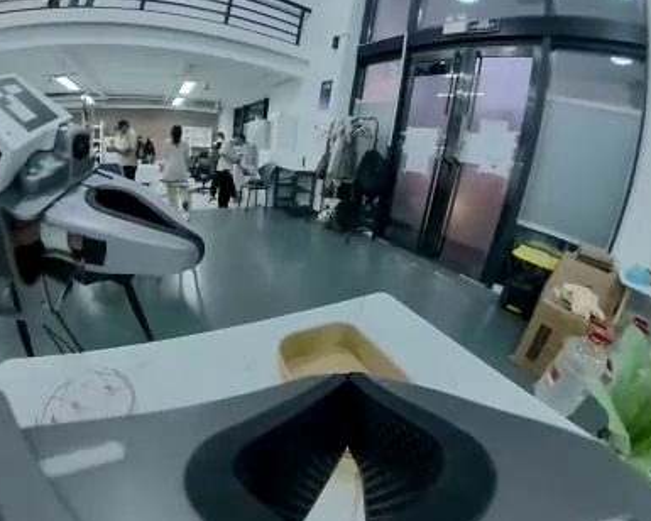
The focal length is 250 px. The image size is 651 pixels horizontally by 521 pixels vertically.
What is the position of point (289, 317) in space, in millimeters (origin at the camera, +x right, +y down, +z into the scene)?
(-62, 99, 443)

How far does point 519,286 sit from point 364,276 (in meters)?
1.347

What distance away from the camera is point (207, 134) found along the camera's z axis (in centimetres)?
494.5

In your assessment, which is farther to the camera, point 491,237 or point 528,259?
point 491,237

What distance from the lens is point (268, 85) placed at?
462.4cm

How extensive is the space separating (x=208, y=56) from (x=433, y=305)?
15.322 ft

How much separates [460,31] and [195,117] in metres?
5.359

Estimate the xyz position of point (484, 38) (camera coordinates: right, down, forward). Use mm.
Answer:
(1540, -2237, 1752)

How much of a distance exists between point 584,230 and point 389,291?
1.813 metres

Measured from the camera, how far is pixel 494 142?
2.035 metres

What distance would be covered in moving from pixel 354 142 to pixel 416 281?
6.493ft

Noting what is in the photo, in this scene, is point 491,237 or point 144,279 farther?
point 491,237

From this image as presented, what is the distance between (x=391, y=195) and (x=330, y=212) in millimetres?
849

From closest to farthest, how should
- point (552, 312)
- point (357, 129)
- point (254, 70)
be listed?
point (552, 312) < point (357, 129) < point (254, 70)

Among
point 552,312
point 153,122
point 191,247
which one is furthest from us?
point 153,122

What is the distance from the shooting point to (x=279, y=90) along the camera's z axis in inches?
177.37

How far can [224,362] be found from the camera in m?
0.327

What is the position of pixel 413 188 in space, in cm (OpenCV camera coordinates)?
(104.9, -86.7, 289.0)

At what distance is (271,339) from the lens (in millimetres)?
385

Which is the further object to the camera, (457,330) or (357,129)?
(357,129)

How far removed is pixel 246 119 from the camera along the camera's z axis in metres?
5.200

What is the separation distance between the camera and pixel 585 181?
1.464m

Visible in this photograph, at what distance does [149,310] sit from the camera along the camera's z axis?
1.631 metres
